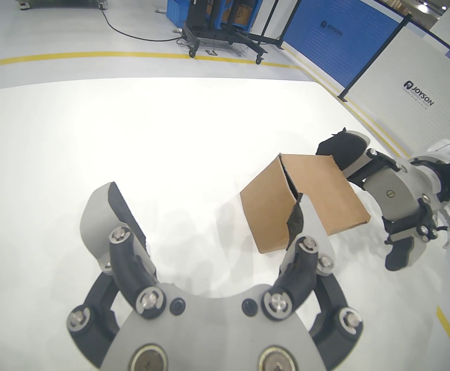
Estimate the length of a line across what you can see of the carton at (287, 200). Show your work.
Actual size: about 11.3 cm
Endpoints: (244, 214), (347, 181)
Size in the image = sqrt((347 - 244)^2 + (214 - 181)^2) = 108 px
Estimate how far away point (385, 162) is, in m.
0.172
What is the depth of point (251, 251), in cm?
18.7
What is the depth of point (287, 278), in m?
0.066
